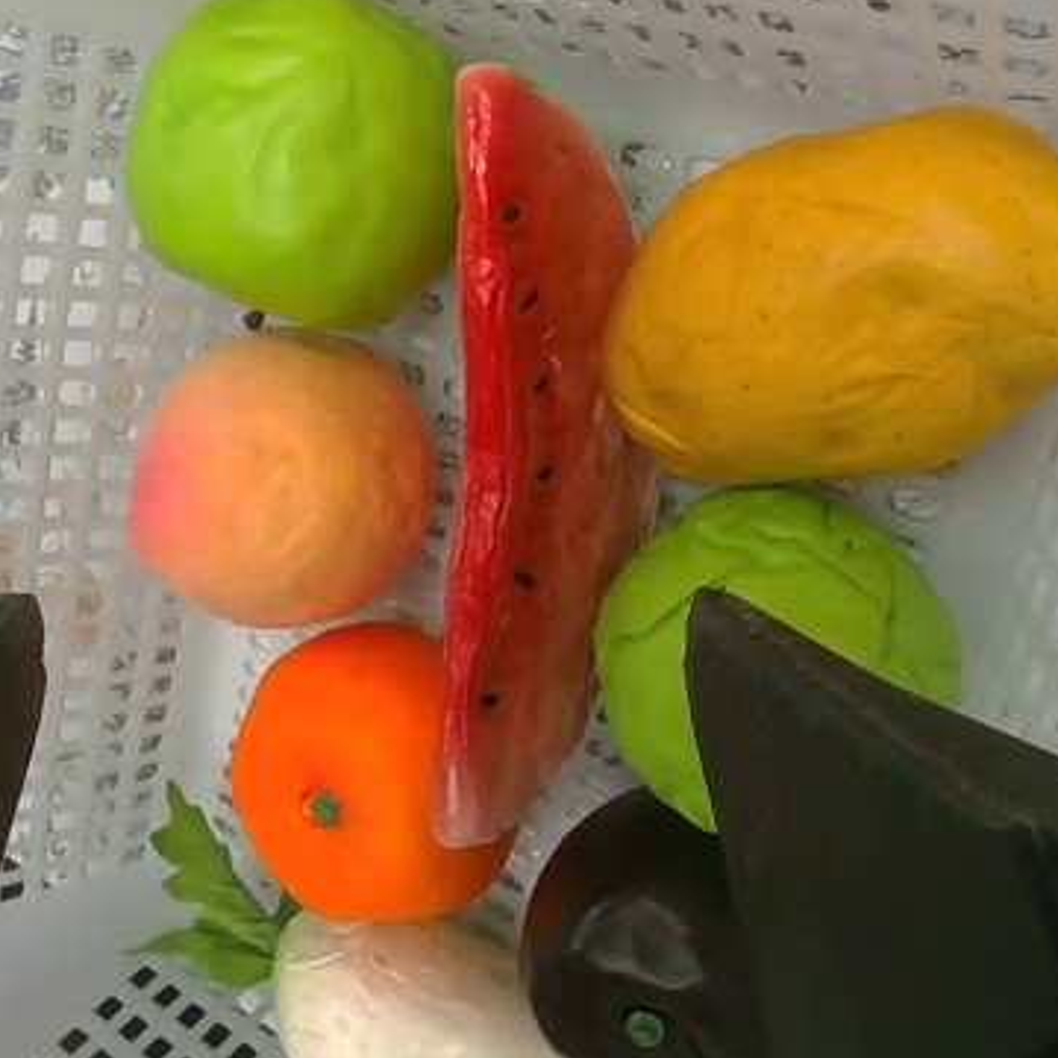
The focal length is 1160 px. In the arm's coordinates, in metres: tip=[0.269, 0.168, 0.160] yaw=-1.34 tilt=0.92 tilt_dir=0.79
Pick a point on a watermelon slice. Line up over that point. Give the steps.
Watermelon slice: pixel (559, 486)
Spot straight below the gripper: (652, 513)
Gap right in the picture ~ -0.021 m
Gap up in the picture ~ 0.004 m
Picture right, in the arm's axes = (cos(yaw), sin(yaw)) = (cos(-1.34), sin(-1.34)) = (0.229, -0.973)
Picture up, in the arm's axes = (-sin(yaw), cos(yaw)) = (0.973, 0.229)
Move = gap right * picture right + gap up * picture up = -0.021 * (0.229, -0.973) + 0.004 * (0.973, 0.229) = (-0.001, 0.021) m
New position = tip + move = (0.269, 0.168) + (-0.001, 0.021) = (0.268, 0.189) m
Length of the move = sqrt((-0.001)**2 + 0.021**2) = 0.021 m
Already lined up (within 0.02 m)? 0.021 >= 0.02, so no
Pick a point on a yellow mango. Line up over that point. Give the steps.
Yellow mango: pixel (853, 301)
Spot straight below the gripper: (652, 513)
Gap right in the picture ~ 0.038 m
Gap up in the picture ~ 0.041 m
Picture right, in the arm's axes = (cos(yaw), sin(yaw)) = (cos(-1.34), sin(-1.34)) = (0.229, -0.973)
Picture up, in the arm's axes = (-sin(yaw), cos(yaw)) = (0.973, 0.229)
Move = gap right * picture right + gap up * picture up = 0.038 * (0.229, -0.973) + 0.041 * (0.973, 0.229) = (0.049, -0.028) m
New position = tip + move = (0.269, 0.168) + (0.049, -0.028) = (0.318, 0.140) m
Length of the move = sqrt(0.049**2 + (-0.028)**2) = 0.056 m
Already lined up (within 0.02 m)? 0.056 >= 0.02, so no
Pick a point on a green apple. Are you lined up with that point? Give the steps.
Green apple: pixel (292, 168)
Spot straight below the gripper: (652, 513)
Gap right in the picture ~ -0.066 m
Gap up in the picture ~ 0.068 m
Picture right, in the arm's axes = (cos(yaw), sin(yaw)) = (cos(-1.34), sin(-1.34)) = (0.229, -0.973)
Picture up, in the arm's axes = (-sin(yaw), cos(yaw)) = (0.973, 0.229)
Move = gap right * picture right + gap up * picture up = -0.066 * (0.229, -0.973) + 0.068 * (0.973, 0.229) = (0.051, 0.080) m
New position = tip + move = (0.269, 0.168) + (0.051, 0.080) = (0.320, 0.248) m
Length of the move = sqrt(0.051**2 + 0.080**2) = 0.095 m
Lined up (within 0.02 m)? 0.095 >= 0.02, so no
